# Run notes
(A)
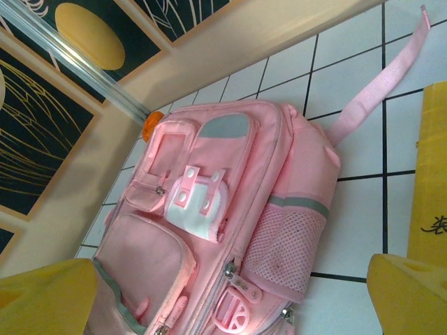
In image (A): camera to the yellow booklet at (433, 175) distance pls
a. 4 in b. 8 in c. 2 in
b.
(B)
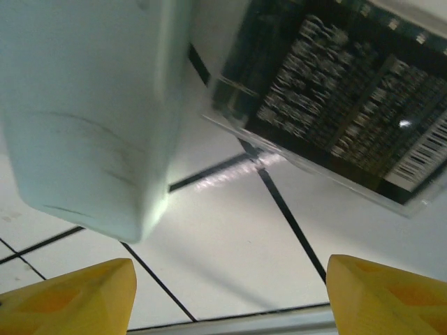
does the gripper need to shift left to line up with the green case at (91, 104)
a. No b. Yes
b.
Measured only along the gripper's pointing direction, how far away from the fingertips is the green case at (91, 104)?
1 in.
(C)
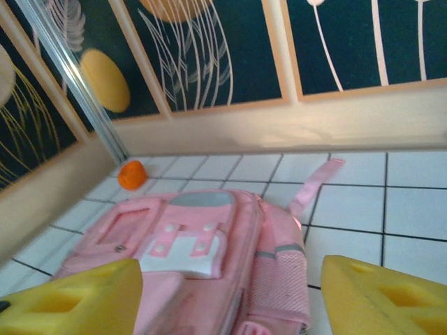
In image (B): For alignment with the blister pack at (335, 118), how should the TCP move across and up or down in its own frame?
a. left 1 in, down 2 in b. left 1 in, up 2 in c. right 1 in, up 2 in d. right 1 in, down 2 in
c.
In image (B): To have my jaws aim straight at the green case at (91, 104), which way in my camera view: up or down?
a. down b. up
b.
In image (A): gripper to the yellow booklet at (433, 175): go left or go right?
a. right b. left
a.
